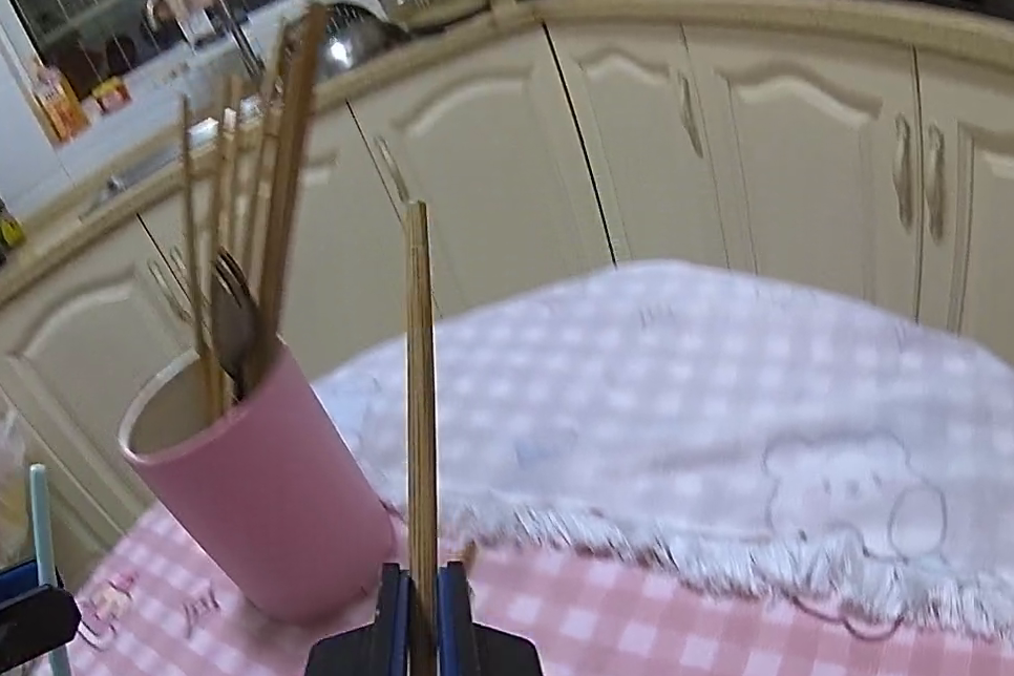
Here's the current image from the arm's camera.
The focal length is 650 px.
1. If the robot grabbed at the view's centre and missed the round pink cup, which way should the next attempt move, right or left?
left
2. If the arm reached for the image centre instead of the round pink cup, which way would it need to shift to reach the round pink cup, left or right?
left
